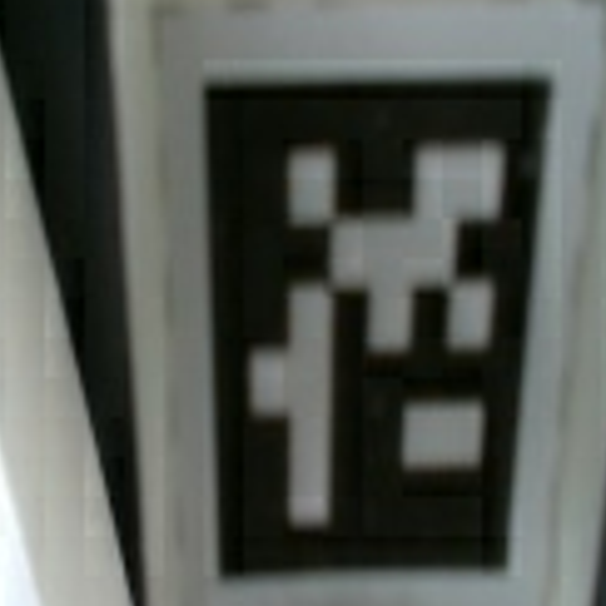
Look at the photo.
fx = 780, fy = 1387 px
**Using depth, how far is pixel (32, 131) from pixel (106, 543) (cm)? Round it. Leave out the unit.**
7

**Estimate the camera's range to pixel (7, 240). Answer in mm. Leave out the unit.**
200

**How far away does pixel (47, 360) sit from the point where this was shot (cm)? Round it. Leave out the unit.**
21

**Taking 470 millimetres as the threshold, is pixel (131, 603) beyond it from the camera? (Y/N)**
N

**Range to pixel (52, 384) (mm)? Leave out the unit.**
208

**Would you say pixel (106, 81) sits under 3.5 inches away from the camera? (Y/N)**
N

